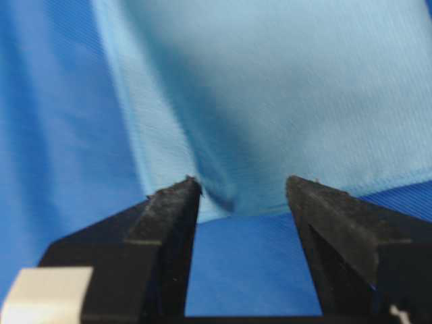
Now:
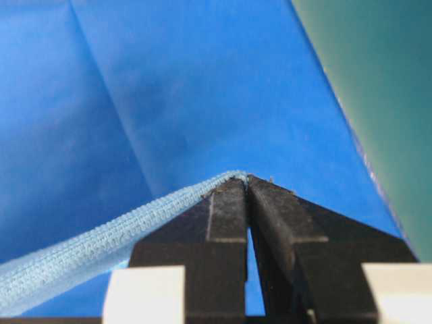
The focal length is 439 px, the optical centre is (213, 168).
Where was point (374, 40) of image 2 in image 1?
out of view
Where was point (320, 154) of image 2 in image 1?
out of view
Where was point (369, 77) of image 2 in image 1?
out of view
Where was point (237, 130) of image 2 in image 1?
out of view
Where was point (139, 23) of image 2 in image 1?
out of view
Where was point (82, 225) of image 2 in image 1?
out of view
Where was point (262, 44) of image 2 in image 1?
out of view
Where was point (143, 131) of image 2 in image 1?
out of view
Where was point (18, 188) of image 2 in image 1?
out of view
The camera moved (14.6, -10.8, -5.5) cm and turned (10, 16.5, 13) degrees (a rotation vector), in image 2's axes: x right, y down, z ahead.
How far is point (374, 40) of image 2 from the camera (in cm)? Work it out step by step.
Match in image 1: out of view, so can't triangulate
Depth ≈ 38.1 cm
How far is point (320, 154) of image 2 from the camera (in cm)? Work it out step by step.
Match in image 1: out of view, so can't triangulate
Depth ≈ 34.2 cm
